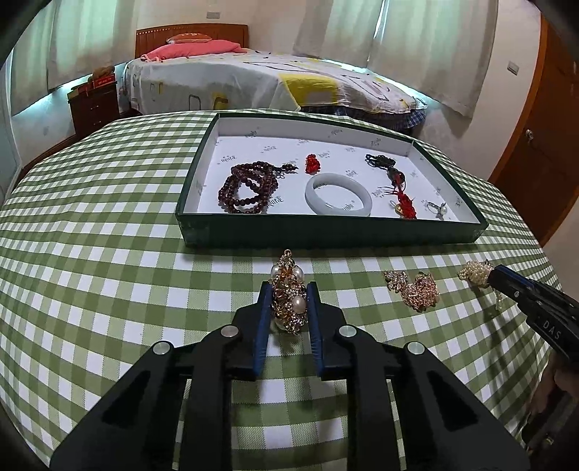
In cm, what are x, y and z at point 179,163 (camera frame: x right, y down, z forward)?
(-12.9, -8.2, 23.1)

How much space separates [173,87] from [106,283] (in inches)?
37.93

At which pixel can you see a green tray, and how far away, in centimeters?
[325, 232], 16.2 centimeters

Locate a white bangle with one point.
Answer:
(338,196)

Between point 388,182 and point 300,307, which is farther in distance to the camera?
point 388,182

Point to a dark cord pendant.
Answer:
(388, 169)

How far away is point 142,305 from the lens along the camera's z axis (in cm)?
11.9

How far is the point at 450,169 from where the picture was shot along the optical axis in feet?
1.255

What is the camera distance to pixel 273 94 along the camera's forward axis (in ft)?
1.455

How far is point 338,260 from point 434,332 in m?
0.101

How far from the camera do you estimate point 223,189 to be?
0.195m

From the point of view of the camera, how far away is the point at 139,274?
0.133m

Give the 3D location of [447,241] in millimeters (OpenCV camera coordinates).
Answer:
(175, 9, 203)

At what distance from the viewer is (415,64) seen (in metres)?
1.044

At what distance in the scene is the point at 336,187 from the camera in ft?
0.780

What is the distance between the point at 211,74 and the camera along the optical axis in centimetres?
54.2

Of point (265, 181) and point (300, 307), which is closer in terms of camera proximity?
point (300, 307)

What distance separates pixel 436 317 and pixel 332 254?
105 millimetres

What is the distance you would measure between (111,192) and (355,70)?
1.947m

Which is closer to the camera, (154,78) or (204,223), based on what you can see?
(204,223)
